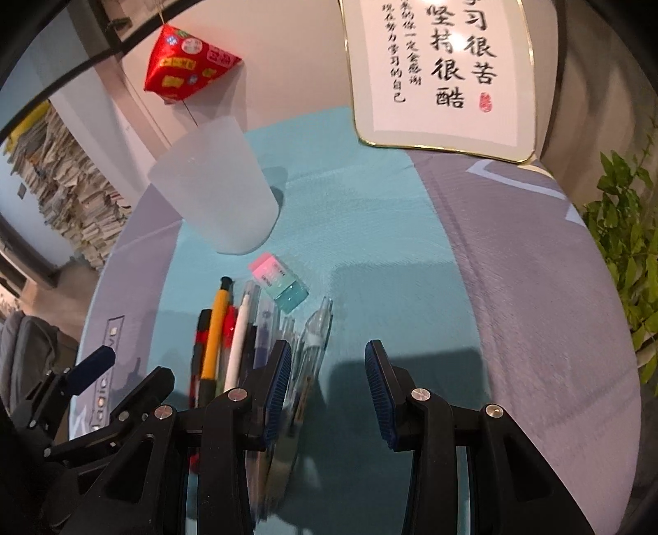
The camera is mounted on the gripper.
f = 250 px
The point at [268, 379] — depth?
Maybe 3.4 in.
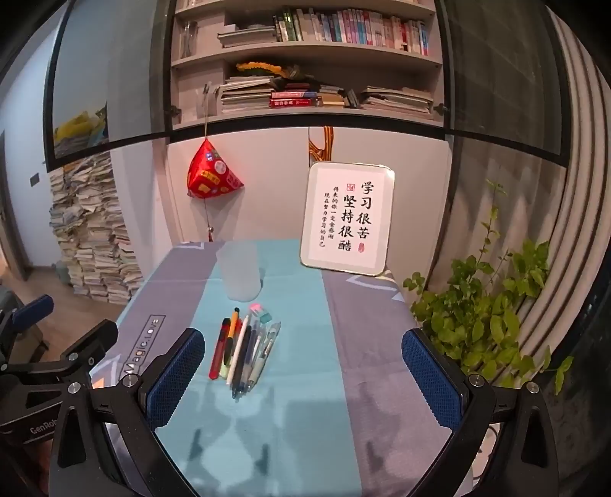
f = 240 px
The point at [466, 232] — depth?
Maybe 30.1 in.
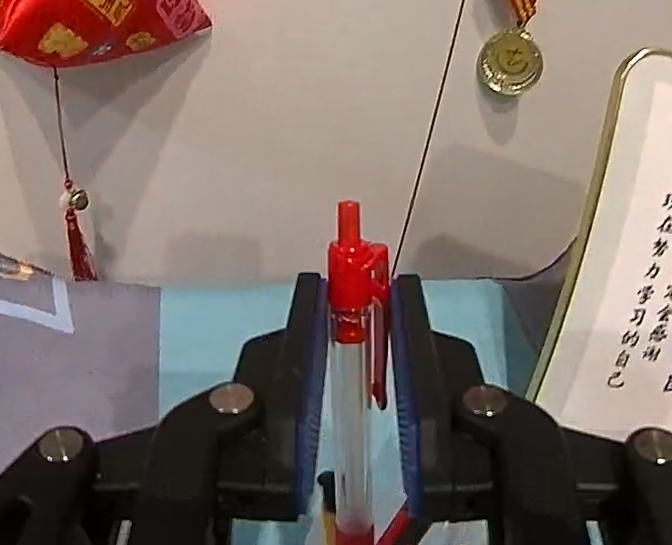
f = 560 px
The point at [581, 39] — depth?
Maybe 19.3 in.
